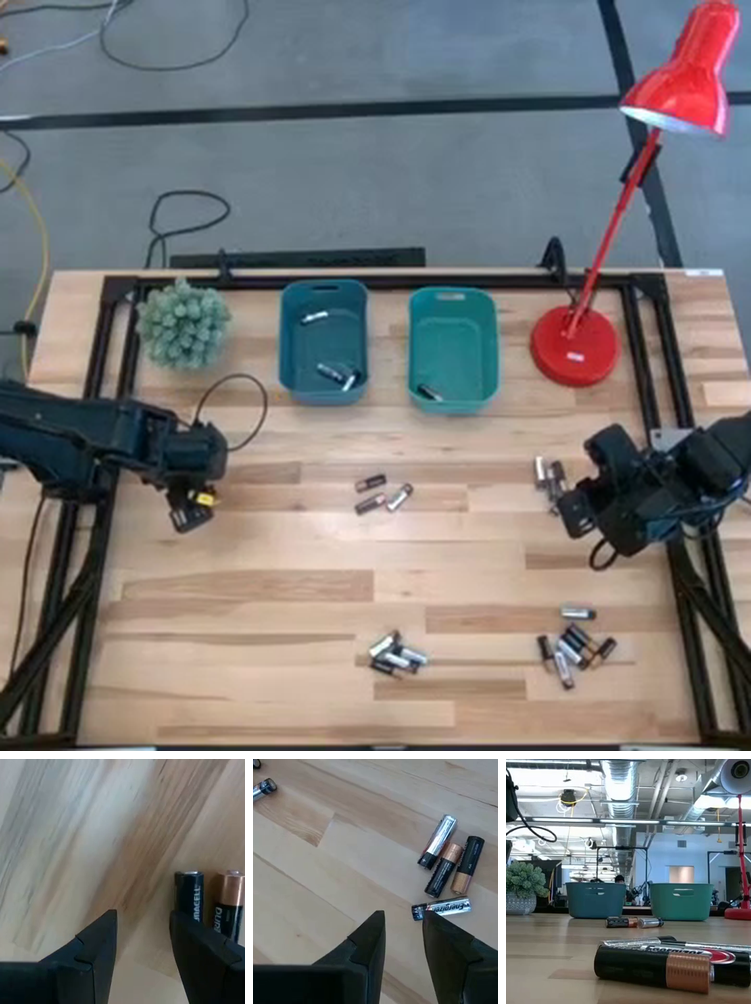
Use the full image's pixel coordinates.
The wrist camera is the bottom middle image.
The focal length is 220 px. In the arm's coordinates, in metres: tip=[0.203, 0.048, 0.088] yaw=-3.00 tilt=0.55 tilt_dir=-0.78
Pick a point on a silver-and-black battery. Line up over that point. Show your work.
Silver-and-black battery: at (442, 908)
Where the gripper would land: (430, 911)
Error right in the picture ≈ 0.011 m
Error up in the picture ≈ 0.004 m
Picture right, in the arm's axes = (cos(yaw), sin(yaw)) = (cos(-3.00), sin(-3.00)) = (-0.990, -0.141)
Picture up, in the arm's axes = (-sin(yaw), cos(yaw)) = (0.141, -0.990)
Move = error right · picture right + error up · picture up = 0.011 · (-0.990, -0.141) + 0.004 · (0.141, -0.990) = (-0.010, -0.006) m
New position = tip + move = (0.203, 0.048) + (-0.010, -0.006) = (0.193, 0.042) m
Distance to move = √((-0.010)² + (-0.006)²) = 0.012 m
Lined up before moving (within 0.02 m)? 0.012 < 0.02, so yes
